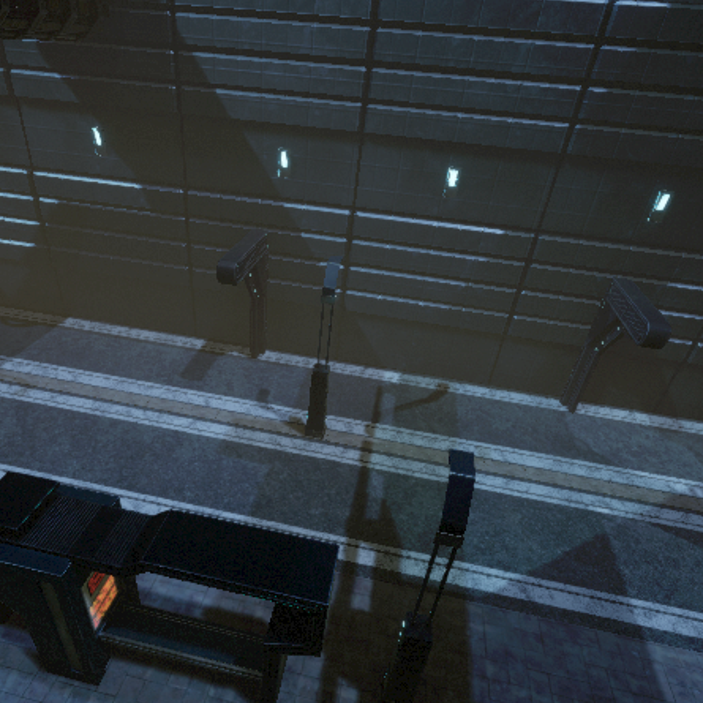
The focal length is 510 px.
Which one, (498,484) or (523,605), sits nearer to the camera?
(523,605)

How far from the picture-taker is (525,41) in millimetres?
14742

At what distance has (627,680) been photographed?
10.6 meters

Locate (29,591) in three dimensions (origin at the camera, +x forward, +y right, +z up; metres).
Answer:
(7.58, -5.28, -3.94)

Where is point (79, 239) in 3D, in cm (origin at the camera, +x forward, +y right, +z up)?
(1917, -1060, 430)

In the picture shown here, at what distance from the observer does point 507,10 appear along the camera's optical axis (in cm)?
1445

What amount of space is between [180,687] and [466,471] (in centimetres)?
714

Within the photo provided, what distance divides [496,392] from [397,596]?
10219 millimetres

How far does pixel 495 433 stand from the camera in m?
17.5

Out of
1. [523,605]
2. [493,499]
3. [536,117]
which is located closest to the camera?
[523,605]

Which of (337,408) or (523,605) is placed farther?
(337,408)

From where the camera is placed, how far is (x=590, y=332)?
59.7ft

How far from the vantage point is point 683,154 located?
1553cm

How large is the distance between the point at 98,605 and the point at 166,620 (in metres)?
1.36

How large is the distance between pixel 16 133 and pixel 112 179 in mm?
3668

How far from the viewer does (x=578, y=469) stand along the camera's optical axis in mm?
16349

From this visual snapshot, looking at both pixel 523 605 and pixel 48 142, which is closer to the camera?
pixel 523 605

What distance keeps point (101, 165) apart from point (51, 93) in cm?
251

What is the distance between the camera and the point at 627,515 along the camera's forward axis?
1484 centimetres

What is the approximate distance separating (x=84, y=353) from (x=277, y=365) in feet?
24.6

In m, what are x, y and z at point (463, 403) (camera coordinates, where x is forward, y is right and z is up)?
(18.85, 4.03, -1.99)

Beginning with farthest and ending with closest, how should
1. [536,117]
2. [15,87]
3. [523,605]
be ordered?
[15,87], [536,117], [523,605]

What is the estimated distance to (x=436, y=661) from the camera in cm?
1031
